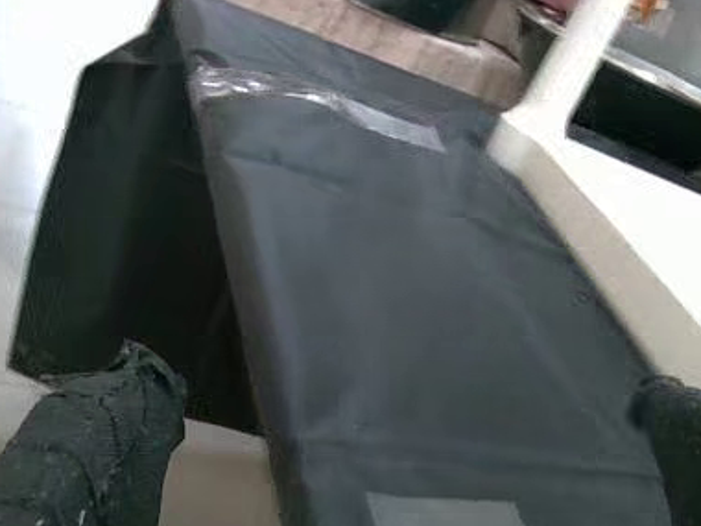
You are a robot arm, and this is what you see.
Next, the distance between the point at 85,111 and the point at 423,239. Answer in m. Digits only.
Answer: 0.471
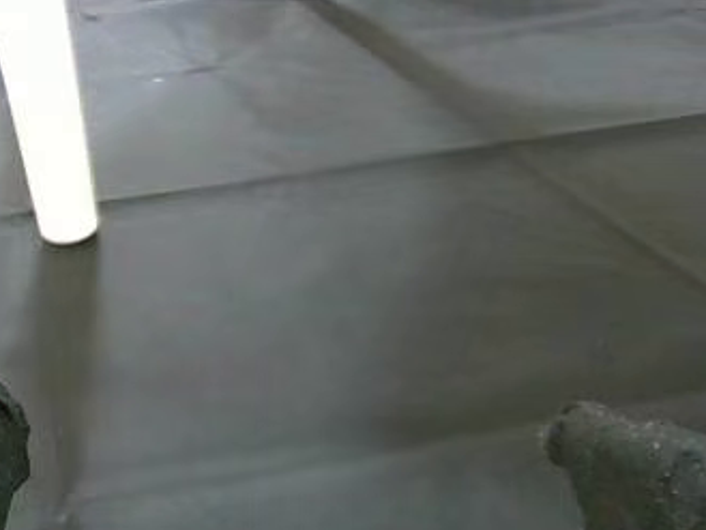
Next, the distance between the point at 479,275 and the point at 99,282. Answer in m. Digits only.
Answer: 0.151
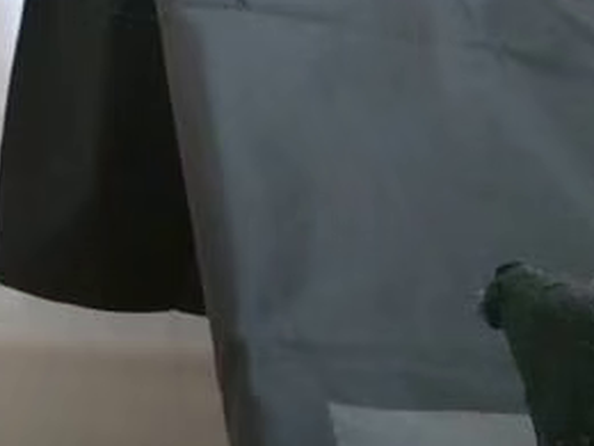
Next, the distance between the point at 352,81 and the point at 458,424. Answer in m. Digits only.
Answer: 0.173
